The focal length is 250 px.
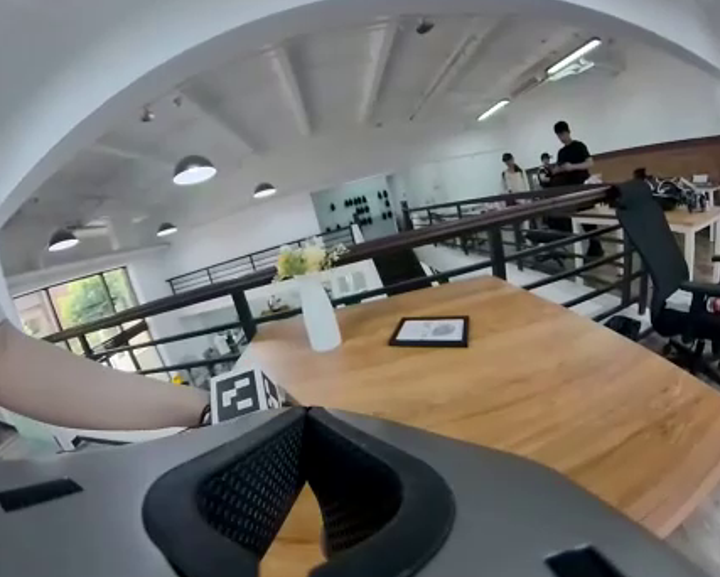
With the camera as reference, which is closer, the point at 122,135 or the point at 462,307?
the point at 462,307

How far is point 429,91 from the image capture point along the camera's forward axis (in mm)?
4584

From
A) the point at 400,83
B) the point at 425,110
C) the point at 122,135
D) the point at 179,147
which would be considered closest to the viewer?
the point at 122,135

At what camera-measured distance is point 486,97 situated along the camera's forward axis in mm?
5099

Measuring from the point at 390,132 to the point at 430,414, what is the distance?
678.0 centimetres

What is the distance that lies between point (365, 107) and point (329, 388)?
19.735 feet

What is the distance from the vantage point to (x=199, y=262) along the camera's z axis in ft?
21.02

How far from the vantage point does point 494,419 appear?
0.40 metres

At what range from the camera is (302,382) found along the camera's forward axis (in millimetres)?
626

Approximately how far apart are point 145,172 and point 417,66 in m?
5.69

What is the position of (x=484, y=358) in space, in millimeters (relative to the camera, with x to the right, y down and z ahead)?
(289, 160, 568)

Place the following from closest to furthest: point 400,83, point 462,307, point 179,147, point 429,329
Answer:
point 429,329 < point 462,307 < point 179,147 < point 400,83

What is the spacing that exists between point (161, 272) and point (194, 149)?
419.0 cm

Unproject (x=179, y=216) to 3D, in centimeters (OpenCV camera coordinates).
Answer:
(-485.1, -196.4, 573.7)

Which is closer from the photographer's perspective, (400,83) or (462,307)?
(462,307)

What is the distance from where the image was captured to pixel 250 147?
4860 millimetres

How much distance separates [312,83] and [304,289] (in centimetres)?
469.3

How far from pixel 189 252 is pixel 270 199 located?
2.86 metres

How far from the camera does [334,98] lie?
438.1cm

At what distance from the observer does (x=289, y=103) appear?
4045 mm

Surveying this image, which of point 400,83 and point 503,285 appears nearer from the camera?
point 503,285

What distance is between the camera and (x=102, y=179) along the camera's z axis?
124.93 inches

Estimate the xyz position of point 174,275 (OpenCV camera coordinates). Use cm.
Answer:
(-548.9, -35.2, 639.8)
